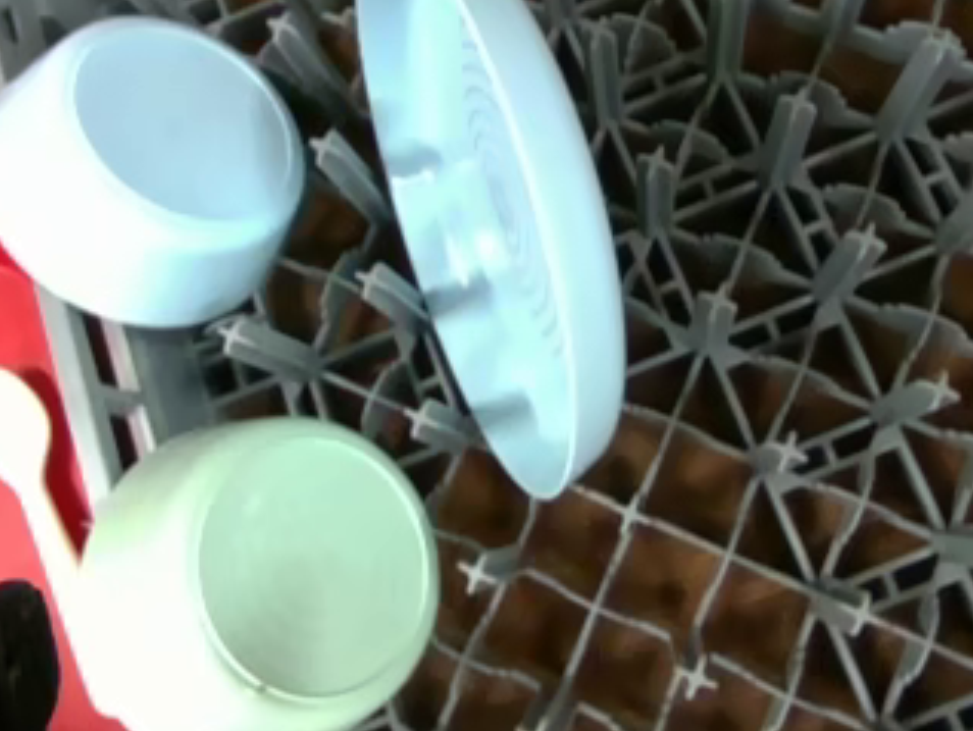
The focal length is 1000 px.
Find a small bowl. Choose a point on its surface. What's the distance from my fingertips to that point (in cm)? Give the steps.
Where the fingertips would meet: pixel (524, 633), depth ≈ 9.5 cm
Small bowl: pixel (139, 148), depth ≈ 33.7 cm
Forward = object depth - fingertip depth = 33.7 - 9.5 = 24.2 cm
Right of the fingertips ≈ -13.1 cm
Down from the fingertips ≈ -7.6 cm
Distance = √(forward² + right² + down²) = √(24.2² + (-13.1)² + (-7.6)²) = 28.5 cm
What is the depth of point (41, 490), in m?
0.426
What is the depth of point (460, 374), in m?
0.386
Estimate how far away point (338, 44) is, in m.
0.454
